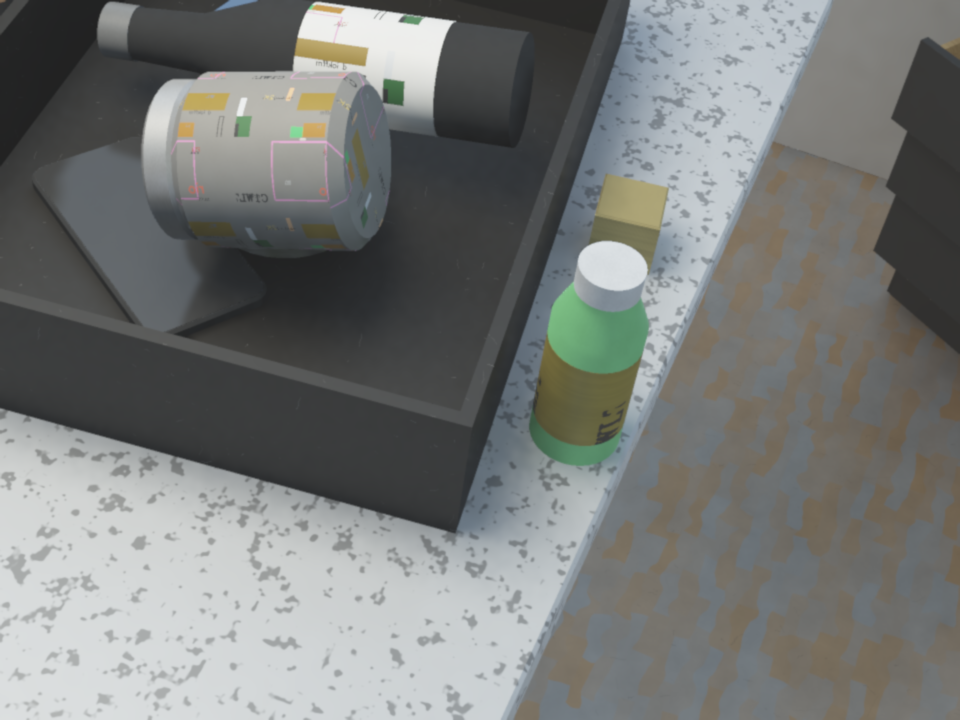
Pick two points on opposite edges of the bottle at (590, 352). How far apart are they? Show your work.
Actual span ~ 4.3 cm
Edges: (545, 341), (639, 365)
Span in the image = sqrt((639 - 545)**2 + (365 - 341)**2) = 97 px
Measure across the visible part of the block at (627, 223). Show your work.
Actual span ~ 3.4 cm
Edges: (595, 215), (659, 231)
Span in the image = sqrt((659 - 595)**2 + (231 - 215)**2) = 66 px
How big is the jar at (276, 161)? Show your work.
Actual span ~ 11.8 cm
Edges: (141, 161), (390, 161)
Span in the image = 390 - 141 = 249 px
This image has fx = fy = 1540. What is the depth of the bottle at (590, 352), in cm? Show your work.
Depth = focal length * actual span / span in the image = 1540 * 4.3 / 97 = 68.3 cm
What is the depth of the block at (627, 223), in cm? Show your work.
Depth = focal length * actual span / span in the image = 1540 * 3.4 / 66 = 79.3 cm
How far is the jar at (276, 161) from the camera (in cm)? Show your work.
Depth = focal length * actual span / span in the image = 1540 * 11.8 / 249 = 73.0 cm
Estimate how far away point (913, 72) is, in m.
1.78
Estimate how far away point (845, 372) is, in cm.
209.7
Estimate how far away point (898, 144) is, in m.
2.33
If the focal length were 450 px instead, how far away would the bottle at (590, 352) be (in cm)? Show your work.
Depth = focal length * actual span / span in the image = 450 * 4.3 / 97 = 19.9 cm
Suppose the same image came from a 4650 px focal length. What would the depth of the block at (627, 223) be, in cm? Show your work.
Depth = focal length * actual span / span in the image = 4650 * 3.4 / 66 = 239.5 cm
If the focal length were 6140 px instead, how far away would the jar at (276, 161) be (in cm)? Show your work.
Depth = focal length * actual span / span in the image = 6140 * 11.8 / 249 = 291.0 cm
